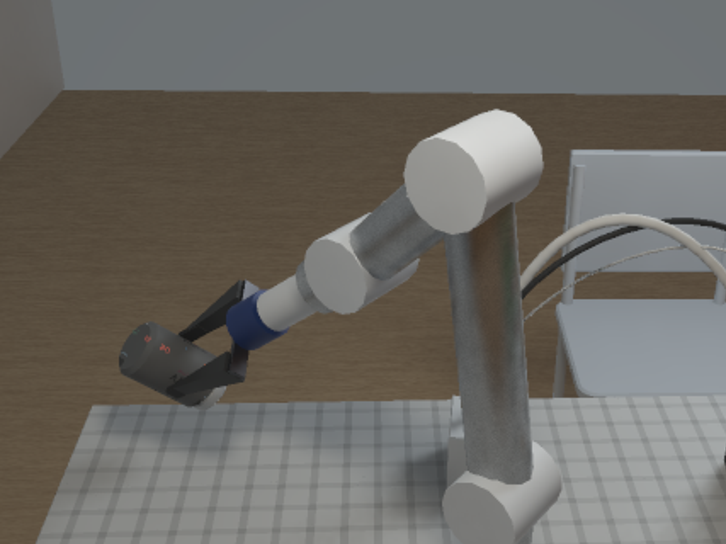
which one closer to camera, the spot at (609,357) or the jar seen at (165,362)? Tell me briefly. Closer: the jar seen at (165,362)
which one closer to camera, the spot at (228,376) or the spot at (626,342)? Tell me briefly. Closer: the spot at (228,376)
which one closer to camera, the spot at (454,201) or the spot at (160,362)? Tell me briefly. Closer: the spot at (454,201)
